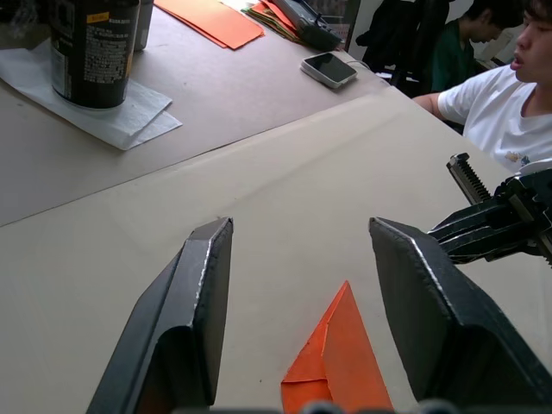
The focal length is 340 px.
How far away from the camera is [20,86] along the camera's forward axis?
25.4 centimetres

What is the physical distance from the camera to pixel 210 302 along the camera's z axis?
0.068 meters

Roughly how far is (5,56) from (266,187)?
229mm

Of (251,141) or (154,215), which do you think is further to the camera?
(251,141)

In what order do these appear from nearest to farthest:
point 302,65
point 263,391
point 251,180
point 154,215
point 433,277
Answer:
point 433,277 → point 263,391 → point 154,215 → point 251,180 → point 302,65

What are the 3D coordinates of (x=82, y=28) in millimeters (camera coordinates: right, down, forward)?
(-132, -121, 228)

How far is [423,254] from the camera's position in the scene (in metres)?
0.073

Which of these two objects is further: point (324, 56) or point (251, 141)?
point (324, 56)

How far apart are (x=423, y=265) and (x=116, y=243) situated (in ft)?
0.609

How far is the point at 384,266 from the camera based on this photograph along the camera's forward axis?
92 millimetres

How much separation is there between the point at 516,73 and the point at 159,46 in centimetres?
77.3

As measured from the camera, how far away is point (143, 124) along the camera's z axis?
0.284 m

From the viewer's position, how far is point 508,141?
2.585 ft

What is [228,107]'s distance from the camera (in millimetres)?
352

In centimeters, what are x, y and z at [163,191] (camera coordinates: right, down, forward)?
(-8.2, -1.1, 24.5)

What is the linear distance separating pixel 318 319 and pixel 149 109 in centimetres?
22.5

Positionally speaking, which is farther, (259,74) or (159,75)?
(259,74)

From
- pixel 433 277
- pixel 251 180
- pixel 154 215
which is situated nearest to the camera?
pixel 433 277

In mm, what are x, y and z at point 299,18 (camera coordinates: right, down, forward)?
(39, -314, 564)

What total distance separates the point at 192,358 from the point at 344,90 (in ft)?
1.711

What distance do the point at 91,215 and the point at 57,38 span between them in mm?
129

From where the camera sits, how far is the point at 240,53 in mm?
460

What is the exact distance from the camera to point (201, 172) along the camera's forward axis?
274 mm
